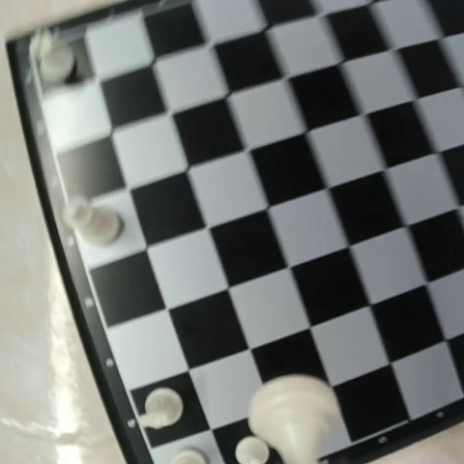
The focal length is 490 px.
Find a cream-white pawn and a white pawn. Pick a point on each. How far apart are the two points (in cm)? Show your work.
Cream-white pawn: at (98, 224), depth ≈ 21.3 cm
White pawn: at (162, 403), depth ≈ 22.3 cm
Offset across the image ≈ 8.9 cm
Depth offset = 22.3 - 21.3 = 1.0 cm
Total distance = √(offset across the image² + depth offset²) = √(8.9² + 1.0²) = 9.0 cm
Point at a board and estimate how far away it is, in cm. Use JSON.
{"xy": [332, 176], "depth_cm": 25.1}
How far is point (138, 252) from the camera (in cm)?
23.6
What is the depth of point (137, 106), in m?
0.245
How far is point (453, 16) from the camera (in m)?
0.273
